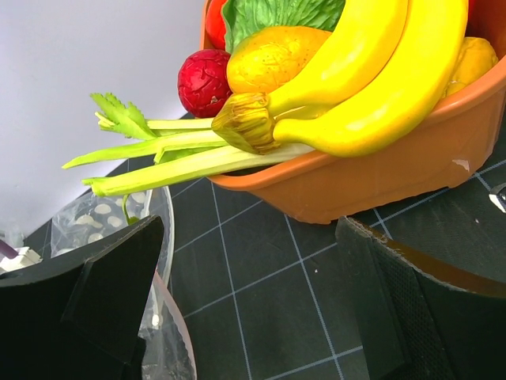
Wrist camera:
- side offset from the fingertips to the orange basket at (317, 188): 5.7 cm to the right.
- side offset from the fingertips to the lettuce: 0.6 cm to the left.
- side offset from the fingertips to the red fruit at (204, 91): 4.2 cm to the left.
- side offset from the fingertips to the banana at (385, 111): 7.2 cm to the right.
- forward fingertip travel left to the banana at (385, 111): 5.5 cm.
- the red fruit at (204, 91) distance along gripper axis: 16.0 cm.
